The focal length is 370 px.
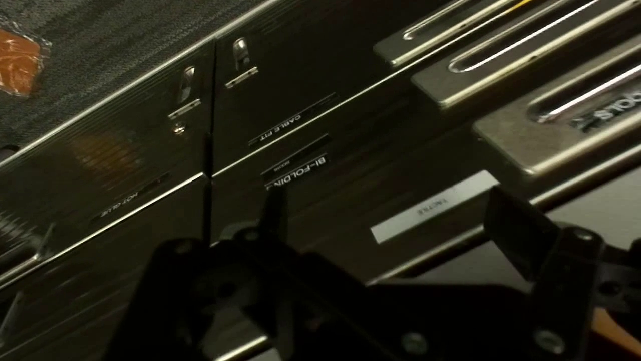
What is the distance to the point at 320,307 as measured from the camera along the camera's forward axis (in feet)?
0.267

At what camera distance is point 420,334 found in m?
0.069

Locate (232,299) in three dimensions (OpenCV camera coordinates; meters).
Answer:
(-0.028, 0.037, 0.116)

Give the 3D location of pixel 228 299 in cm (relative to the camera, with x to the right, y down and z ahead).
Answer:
(-3.0, 3.7, 11.5)

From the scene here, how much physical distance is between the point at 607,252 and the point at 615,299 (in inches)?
0.57

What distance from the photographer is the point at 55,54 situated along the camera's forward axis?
2.726 ft

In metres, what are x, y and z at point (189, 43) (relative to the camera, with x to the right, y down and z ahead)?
(-0.313, -0.326, 0.864)

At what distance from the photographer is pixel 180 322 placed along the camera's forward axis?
0.080 metres

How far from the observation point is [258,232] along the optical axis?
0.116 meters

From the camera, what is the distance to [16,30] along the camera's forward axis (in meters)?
0.771

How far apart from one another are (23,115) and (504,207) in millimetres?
1090

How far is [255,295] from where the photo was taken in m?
0.118

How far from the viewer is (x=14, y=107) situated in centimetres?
86.7

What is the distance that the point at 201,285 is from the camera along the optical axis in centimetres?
10.5
